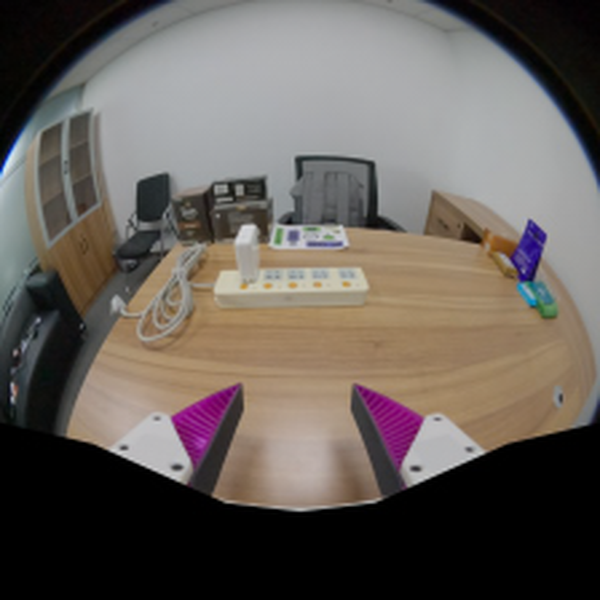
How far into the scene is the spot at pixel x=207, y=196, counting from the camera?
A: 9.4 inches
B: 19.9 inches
B
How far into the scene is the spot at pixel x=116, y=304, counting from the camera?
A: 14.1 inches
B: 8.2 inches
A
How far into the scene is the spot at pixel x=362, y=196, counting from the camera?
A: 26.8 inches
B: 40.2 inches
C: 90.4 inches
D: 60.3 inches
B
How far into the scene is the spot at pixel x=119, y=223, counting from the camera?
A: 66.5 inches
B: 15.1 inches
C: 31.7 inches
A
